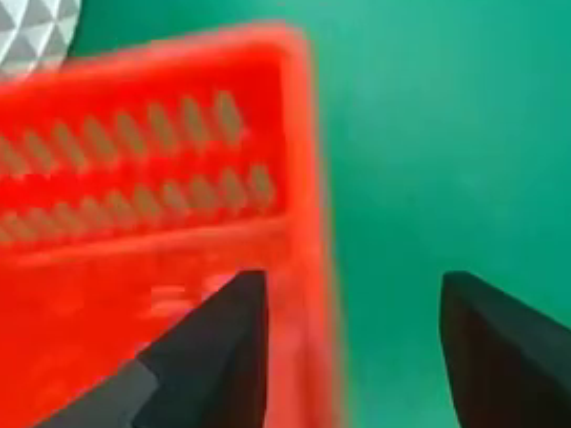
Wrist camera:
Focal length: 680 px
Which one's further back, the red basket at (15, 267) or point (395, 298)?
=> Point (395, 298)
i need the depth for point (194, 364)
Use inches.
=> 2.9 inches
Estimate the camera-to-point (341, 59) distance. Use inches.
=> 9.9 inches
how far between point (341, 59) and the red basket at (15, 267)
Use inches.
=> 5.3 inches
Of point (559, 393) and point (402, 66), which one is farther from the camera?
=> Point (402, 66)
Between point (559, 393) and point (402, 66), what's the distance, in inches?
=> 7.5 inches
